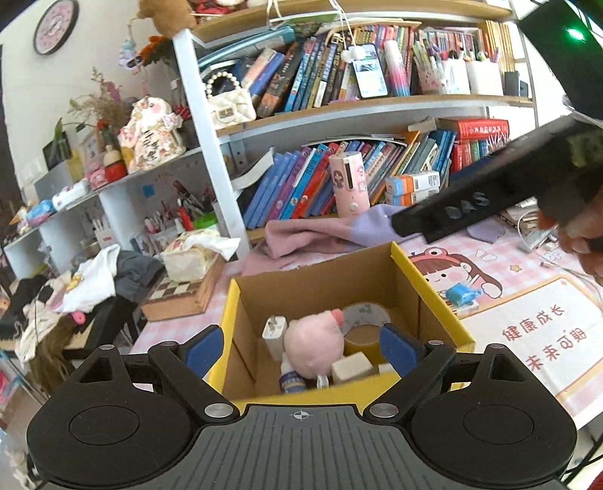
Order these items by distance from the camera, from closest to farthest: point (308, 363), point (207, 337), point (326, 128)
point (207, 337) → point (308, 363) → point (326, 128)

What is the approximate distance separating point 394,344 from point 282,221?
1.831 ft

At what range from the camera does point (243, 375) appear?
1.039 ft

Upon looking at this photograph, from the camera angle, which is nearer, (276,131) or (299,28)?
(299,28)

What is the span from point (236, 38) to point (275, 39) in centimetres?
13.9

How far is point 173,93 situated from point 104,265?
501 millimetres

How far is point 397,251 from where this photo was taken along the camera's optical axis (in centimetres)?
36.3

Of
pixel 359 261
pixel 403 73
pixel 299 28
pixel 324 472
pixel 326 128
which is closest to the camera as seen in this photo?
pixel 324 472

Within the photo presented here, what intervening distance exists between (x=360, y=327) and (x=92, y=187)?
871mm

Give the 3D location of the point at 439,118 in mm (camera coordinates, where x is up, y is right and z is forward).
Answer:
(474, 458, 780)

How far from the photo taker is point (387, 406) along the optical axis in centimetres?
6.1

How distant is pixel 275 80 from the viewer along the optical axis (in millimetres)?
591

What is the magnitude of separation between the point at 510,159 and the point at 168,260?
0.58m

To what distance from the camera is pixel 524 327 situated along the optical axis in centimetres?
31.1

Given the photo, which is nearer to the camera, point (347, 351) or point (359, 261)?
point (347, 351)

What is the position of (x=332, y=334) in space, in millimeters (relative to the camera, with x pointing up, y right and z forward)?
(-84, 34, 311)

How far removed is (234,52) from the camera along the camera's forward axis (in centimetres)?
50.9

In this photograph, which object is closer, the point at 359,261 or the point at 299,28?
the point at 359,261

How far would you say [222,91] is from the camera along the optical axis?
0.57 metres

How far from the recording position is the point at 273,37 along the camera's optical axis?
0.50 metres

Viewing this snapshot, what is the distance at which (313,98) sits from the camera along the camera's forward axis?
0.63m

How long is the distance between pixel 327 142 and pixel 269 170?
0.17 metres

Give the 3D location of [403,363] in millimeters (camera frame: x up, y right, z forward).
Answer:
(-43, 42, 107)
